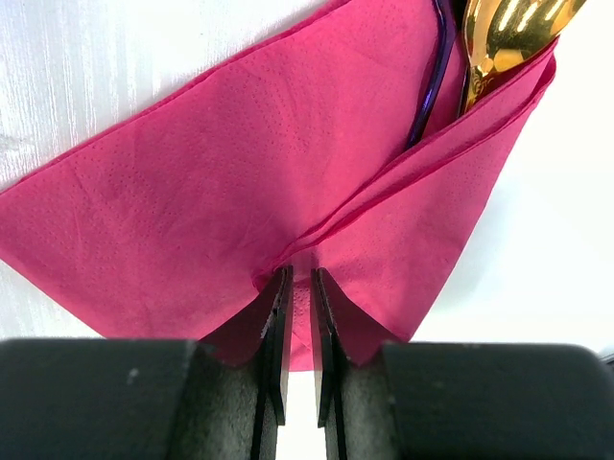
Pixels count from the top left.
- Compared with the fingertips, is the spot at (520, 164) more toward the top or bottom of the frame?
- The spot at (520, 164) is nearer the top of the frame than the fingertips.
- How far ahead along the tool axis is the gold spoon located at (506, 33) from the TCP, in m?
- It's 0.05 m.
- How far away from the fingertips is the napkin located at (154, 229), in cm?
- The gap is 6 cm.
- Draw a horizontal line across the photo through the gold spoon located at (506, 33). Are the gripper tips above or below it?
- In the photo, the gripper tips are below the gold spoon located at (506, 33).
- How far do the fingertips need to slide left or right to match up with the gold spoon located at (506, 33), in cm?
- That's 7 cm to the right.
